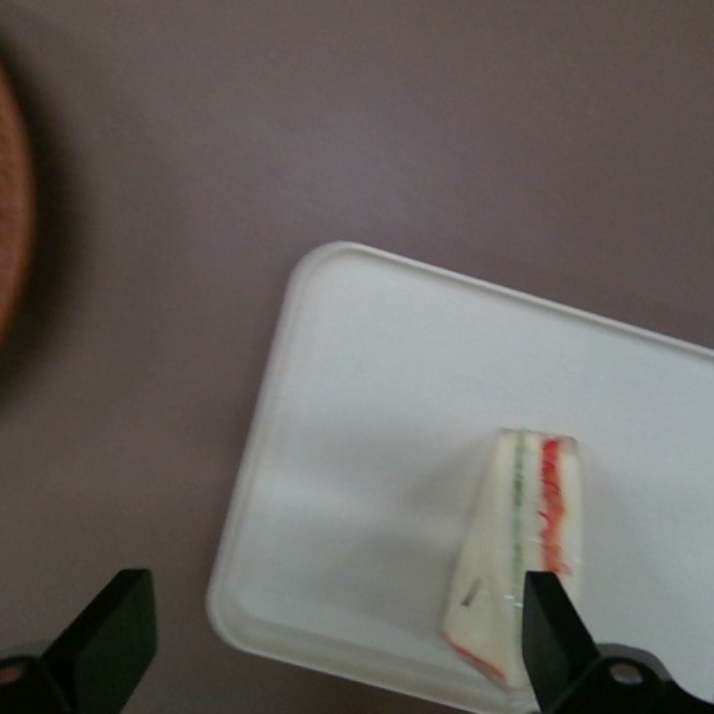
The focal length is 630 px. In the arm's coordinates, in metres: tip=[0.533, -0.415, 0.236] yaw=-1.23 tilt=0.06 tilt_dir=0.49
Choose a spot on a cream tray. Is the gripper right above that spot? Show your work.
Cream tray: at (387, 401)
Where the gripper would land: (372, 425)
Error right in the image ≈ 0.009 m
Error up in the image ≈ 0.015 m
Image right, in the arm's axes = (cos(yaw), sin(yaw)) = (cos(-1.23), sin(-1.23)) = (0.334, -0.942)
Image up, in the arm's axes = (-sin(yaw), cos(yaw)) = (0.942, 0.334)
Move = error right × image right + error up × image up = 0.009 × (0.334, -0.942) + 0.015 × (0.942, 0.334) = (0.017, -0.003) m
Target = tip + move = (0.533, -0.415) + (0.017, -0.003) = (0.550, -0.418) m
Distance to move = √(0.017² + (-0.003)²) = 0.017 m
Lined up (within 0.02 m)? 0.017 < 0.02, so yes
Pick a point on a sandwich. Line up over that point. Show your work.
Sandwich: at (526, 534)
Where the gripper would land: (372, 425)
Error right in the image ≈ 0.086 m
Error up in the image ≈ -0.053 m
Image right, in the arm's axes = (cos(yaw), sin(yaw)) = (cos(-1.23), sin(-1.23)) = (0.334, -0.942)
Image up, in the arm's axes = (-sin(yaw), cos(yaw)) = (0.942, 0.334)
Move = error right × image right + error up × image up = 0.086 × (0.334, -0.942) + (-0.053) × (0.942, 0.334) = (-0.021, -0.099) m
Target = tip + move = (0.533, -0.415) + (-0.021, -0.099) = (0.512, -0.514) m
Distance to move = √((-0.021)² + (-0.099)²) = 0.101 m
Lined up before moving (within 0.02 m)? 0.101 ≥ 0.02, so no
